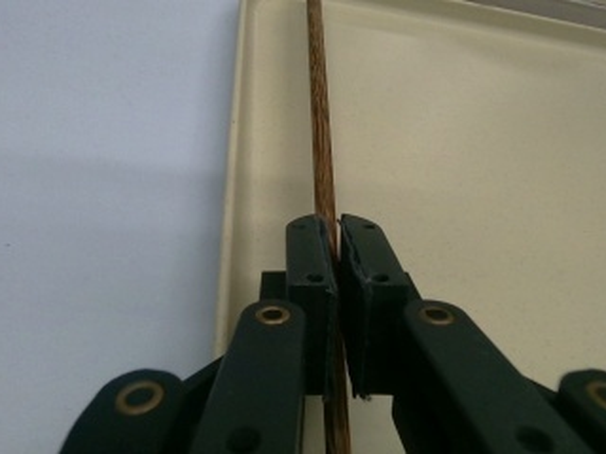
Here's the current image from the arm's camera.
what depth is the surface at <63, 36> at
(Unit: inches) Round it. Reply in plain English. I'd say 7 inches.
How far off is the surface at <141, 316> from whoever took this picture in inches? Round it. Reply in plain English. The depth is 4 inches.
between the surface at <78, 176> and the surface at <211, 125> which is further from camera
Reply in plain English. It would be the surface at <211, 125>.
